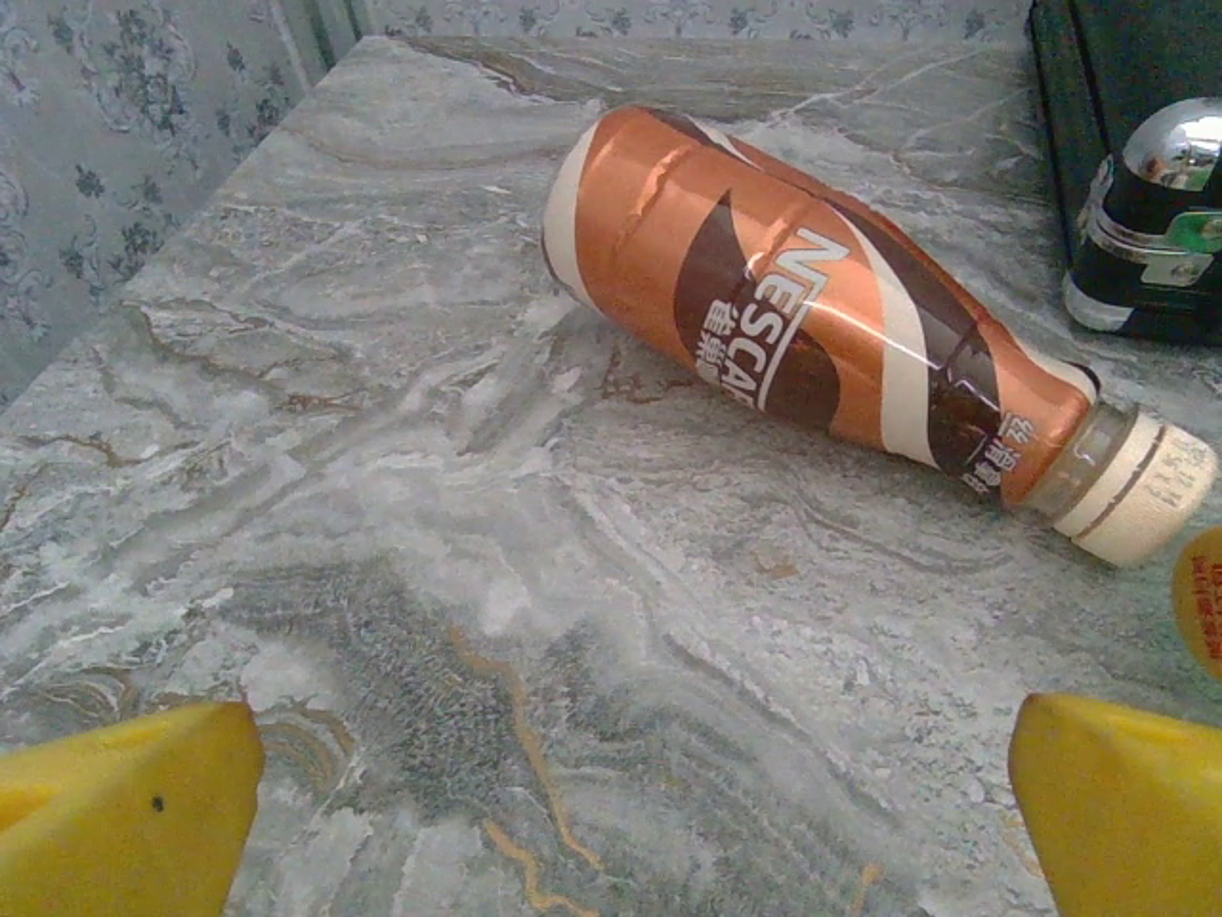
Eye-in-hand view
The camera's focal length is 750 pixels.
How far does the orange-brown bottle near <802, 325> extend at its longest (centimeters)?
16.1

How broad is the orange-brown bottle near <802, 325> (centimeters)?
4.6

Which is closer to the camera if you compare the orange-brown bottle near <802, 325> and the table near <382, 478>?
orange-brown bottle

